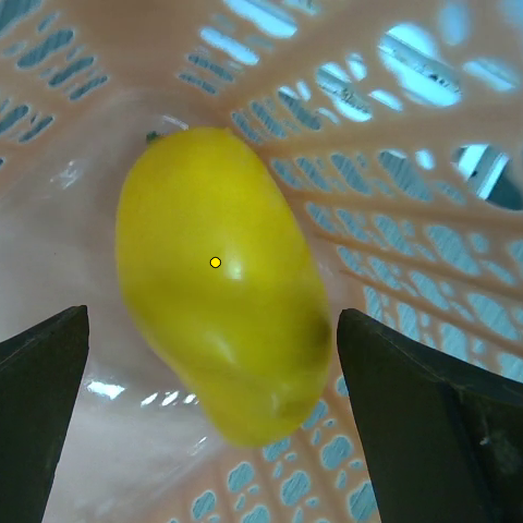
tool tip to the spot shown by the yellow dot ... 3.4 cm
